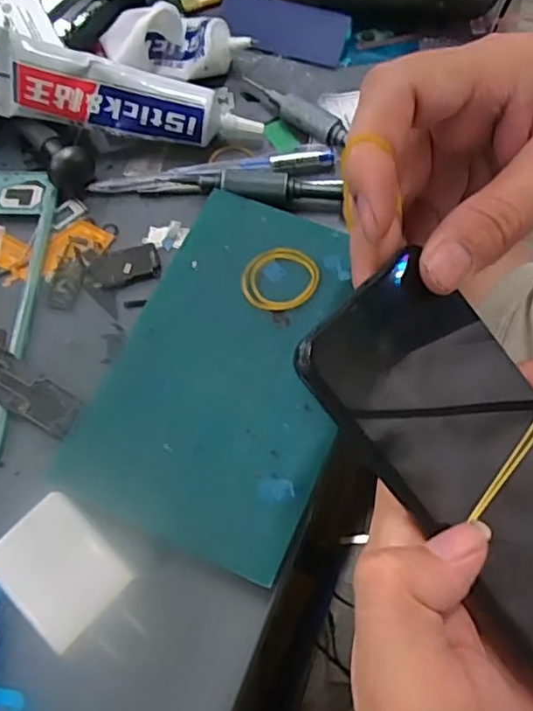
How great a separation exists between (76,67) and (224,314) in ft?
0.517

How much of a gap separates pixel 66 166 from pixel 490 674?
0.987ft

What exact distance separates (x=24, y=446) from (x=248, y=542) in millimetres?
115

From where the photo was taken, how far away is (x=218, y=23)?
362 mm

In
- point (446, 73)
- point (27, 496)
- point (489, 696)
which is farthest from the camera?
point (27, 496)

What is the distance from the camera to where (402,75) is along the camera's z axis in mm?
198

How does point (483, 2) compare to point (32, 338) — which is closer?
point (32, 338)

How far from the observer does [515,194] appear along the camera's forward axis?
0.212m

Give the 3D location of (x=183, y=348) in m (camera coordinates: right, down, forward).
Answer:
(-0.038, -0.003, 0.290)

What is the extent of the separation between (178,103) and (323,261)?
0.119m

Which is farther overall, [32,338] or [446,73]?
[32,338]

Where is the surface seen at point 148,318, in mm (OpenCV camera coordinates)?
(-56, -18, 300)

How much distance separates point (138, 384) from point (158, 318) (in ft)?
0.108

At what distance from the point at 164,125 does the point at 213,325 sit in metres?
0.123

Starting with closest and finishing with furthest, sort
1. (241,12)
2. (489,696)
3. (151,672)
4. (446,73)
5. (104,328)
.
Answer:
(489,696) → (446,73) → (151,672) → (104,328) → (241,12)

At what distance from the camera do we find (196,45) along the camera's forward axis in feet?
1.226

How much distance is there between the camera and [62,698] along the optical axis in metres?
0.248

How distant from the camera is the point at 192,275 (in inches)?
11.95

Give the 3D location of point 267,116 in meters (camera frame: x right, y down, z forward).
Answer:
(0.001, -0.140, 0.366)

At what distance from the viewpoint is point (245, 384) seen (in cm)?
28.1

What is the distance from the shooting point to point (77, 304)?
0.320 meters

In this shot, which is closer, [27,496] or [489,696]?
[489,696]

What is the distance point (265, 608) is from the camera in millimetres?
251
